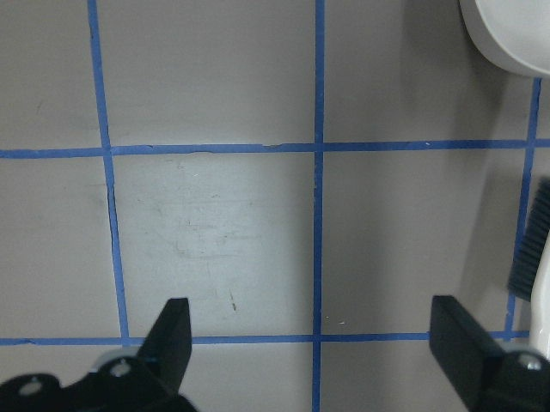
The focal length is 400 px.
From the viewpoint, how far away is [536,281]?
1.426 feet

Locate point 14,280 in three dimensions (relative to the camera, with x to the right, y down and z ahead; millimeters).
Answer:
(-322, 91, 482)

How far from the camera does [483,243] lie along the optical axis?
0.477 m

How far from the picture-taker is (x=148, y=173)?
1.496ft

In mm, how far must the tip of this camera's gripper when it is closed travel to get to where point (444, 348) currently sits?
51

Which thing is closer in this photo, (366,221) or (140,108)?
(140,108)

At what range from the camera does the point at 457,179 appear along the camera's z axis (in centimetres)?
46.1

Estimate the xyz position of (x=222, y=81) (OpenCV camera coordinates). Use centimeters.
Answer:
(-6.5, -13.4, 43.6)

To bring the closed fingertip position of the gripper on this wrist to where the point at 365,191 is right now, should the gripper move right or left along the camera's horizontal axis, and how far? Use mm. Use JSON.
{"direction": "right", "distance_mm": 85}

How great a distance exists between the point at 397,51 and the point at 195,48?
0.709ft

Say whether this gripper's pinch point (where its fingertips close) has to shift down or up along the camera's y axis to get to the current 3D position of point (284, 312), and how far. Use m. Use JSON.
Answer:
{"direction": "down", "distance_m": 0.094}

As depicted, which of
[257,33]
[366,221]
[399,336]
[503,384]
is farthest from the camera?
[399,336]

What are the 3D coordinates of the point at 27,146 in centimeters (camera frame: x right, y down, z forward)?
(-28.4, -6.6, 44.8)

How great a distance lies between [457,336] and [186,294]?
409mm

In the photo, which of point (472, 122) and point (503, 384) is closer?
point (503, 384)

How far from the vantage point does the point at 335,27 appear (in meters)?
0.425

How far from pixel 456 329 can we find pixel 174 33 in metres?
0.410

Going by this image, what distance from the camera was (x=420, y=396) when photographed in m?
0.520

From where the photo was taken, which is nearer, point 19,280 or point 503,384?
point 503,384

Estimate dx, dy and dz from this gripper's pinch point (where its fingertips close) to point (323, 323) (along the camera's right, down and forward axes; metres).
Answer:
(0.040, 0.108, 0.338)

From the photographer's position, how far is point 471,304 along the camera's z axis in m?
0.493

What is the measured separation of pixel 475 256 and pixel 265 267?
0.251 metres

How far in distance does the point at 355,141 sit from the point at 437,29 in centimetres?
14.5

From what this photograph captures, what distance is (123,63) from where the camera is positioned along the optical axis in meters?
0.431

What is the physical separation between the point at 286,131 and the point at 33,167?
11.36 inches

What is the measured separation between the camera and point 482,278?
48.6 centimetres

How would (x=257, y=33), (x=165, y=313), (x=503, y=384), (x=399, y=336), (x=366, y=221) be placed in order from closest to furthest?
(x=503, y=384)
(x=165, y=313)
(x=257, y=33)
(x=366, y=221)
(x=399, y=336)
